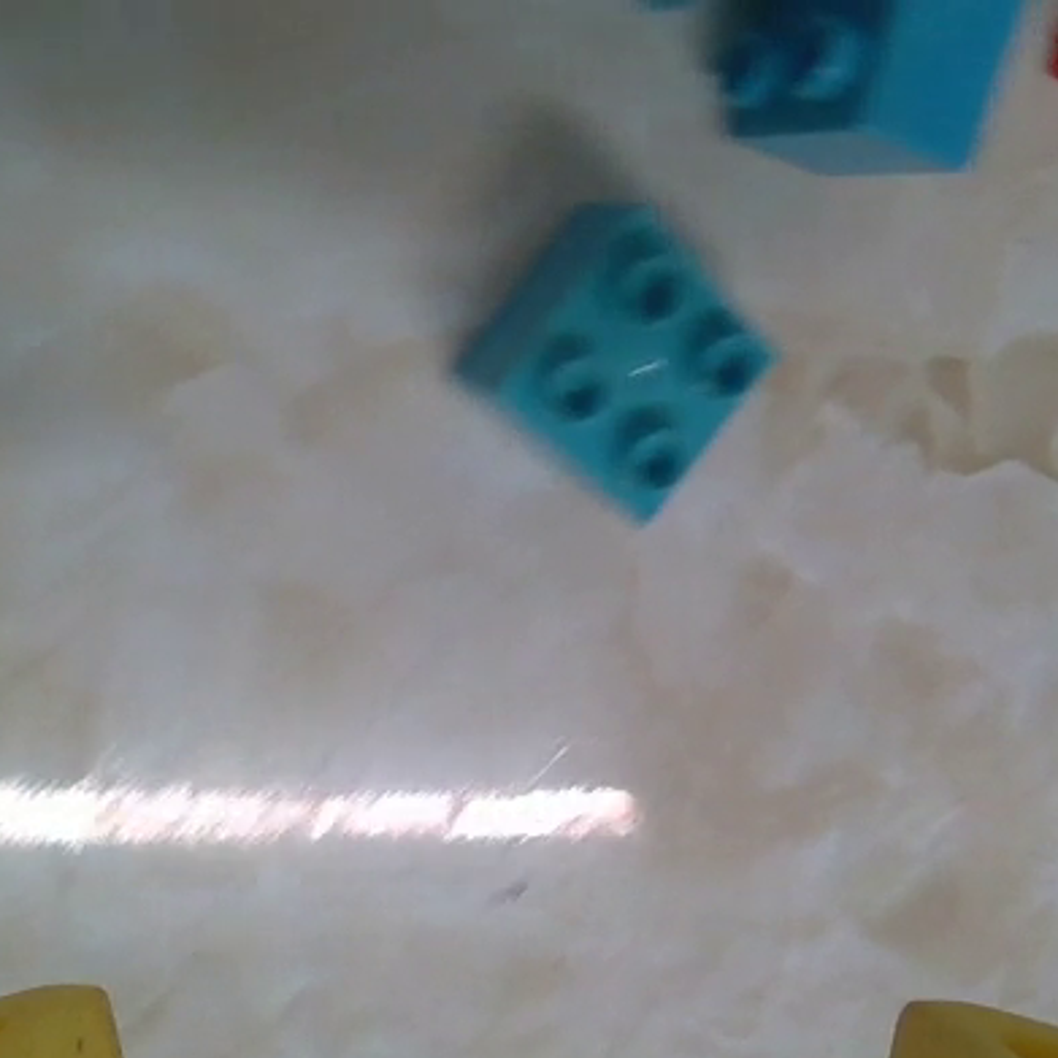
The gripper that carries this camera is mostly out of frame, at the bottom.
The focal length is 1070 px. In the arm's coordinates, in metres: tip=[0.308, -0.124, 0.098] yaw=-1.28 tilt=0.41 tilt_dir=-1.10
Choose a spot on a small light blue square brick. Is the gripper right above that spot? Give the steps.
Small light blue square brick: pixel (618, 358)
Going straight down, the gripper lands at: (295, 692)
Gap right in the picture ≈ 0.042 m
Gap up in the picture ≈ 0.050 m
Picture right, in the arm's axes = (cos(yaw), sin(yaw)) = (cos(-1.28), sin(-1.28)) = (0.287, -0.958)
Picture up, in the arm's axes = (-sin(yaw), cos(yaw)) = (0.958, 0.287)
Move = gap right × picture right + gap up × picture up = 0.042 × (0.287, -0.958) + 0.050 × (0.958, 0.287) = (0.060, -0.026) m
New position = tip + move = (0.308, -0.124) + (0.060, -0.026) = (0.368, -0.150) m
Length of the move = √(0.060² + (-0.026)²) = 0.065 m
Lined up (within 0.02 m)? 0.065 ≥ 0.02, so no
